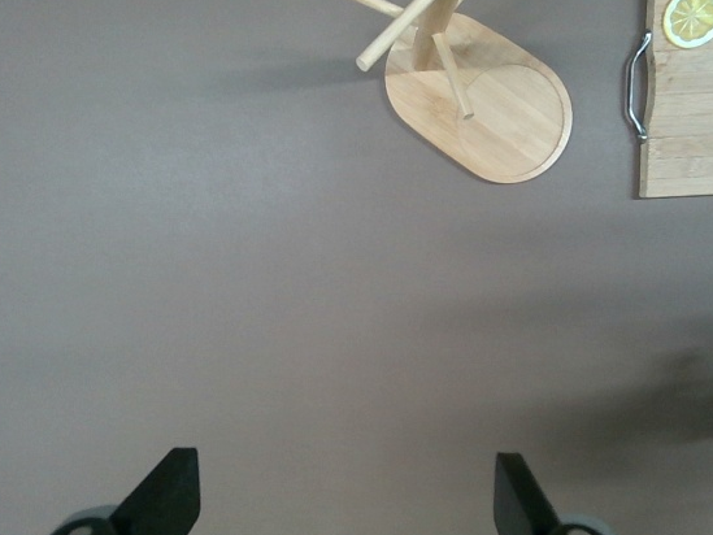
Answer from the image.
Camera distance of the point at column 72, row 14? 56.9 centimeters.
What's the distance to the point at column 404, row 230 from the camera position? 58.7 centimeters.
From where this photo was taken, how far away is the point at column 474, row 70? 55.1 centimeters.
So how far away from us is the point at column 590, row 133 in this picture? 56.2 centimeters.
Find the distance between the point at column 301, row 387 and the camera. 62.0 centimeters.
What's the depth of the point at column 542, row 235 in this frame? 58.1 centimeters.
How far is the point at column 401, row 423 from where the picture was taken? 62.2 centimeters.
